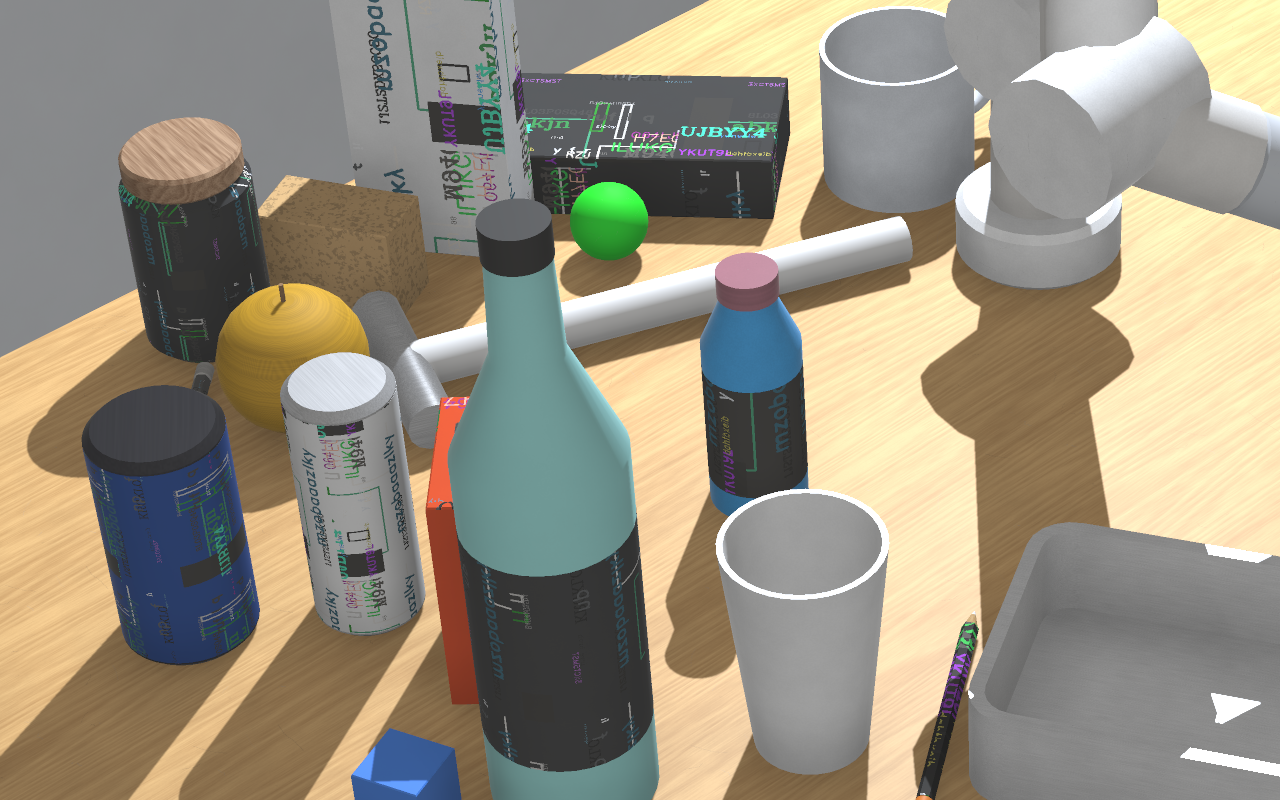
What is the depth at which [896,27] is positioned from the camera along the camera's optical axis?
5.982 feet

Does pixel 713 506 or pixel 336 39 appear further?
pixel 336 39

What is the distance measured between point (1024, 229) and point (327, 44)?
20.79 inches

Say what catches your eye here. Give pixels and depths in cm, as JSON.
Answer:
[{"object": "can", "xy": [353, 493], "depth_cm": 148.9}, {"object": "hammer", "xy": [606, 313], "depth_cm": 170.6}]

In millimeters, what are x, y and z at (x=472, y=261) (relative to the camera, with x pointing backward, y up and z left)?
(-1791, 76, 92)

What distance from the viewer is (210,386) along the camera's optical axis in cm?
171.5

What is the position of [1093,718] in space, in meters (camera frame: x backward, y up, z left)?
(-1.462, -0.143, -0.203)

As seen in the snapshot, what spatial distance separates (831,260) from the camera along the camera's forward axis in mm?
1735

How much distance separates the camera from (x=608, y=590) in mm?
1355

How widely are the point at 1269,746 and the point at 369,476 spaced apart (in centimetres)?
42.1

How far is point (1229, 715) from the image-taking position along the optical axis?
4.781 ft

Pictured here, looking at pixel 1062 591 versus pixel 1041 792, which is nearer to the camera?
pixel 1041 792

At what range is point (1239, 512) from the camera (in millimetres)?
1575

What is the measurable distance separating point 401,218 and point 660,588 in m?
0.286

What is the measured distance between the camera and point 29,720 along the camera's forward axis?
1.514 m

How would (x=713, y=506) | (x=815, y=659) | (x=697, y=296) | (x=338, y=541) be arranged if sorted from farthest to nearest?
(x=697, y=296) > (x=713, y=506) > (x=338, y=541) > (x=815, y=659)

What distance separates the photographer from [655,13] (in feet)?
7.297

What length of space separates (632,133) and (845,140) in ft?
0.393
